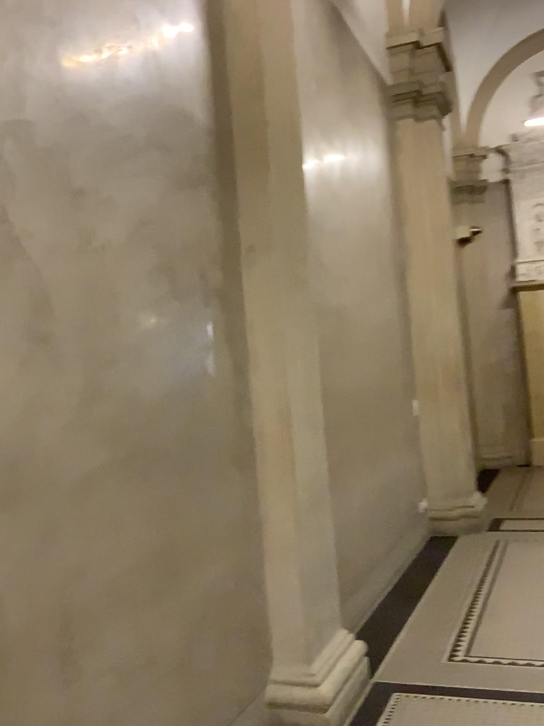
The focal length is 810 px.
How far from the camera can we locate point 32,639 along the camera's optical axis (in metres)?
2.11

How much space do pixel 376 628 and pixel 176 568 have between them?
2228 mm

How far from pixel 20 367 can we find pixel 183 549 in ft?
3.67

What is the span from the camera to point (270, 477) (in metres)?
3.69

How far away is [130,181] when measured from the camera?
2.77 metres

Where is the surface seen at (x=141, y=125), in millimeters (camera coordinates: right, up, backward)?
(-471, 862, -2878)

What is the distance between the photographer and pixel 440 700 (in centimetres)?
378

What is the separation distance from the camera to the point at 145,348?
2.80 meters

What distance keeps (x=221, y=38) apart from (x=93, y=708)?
9.13 feet

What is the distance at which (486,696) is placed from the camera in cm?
380

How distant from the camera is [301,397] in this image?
3798 millimetres

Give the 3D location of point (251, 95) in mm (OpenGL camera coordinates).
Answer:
(-92, 1241, -3688)

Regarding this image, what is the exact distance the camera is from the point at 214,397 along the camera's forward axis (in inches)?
131

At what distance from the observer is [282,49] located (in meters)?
3.79

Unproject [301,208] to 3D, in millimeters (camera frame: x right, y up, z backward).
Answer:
(145, 767, -3994)

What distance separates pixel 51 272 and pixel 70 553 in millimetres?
798

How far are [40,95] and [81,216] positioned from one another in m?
0.38

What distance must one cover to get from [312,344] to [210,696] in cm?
163
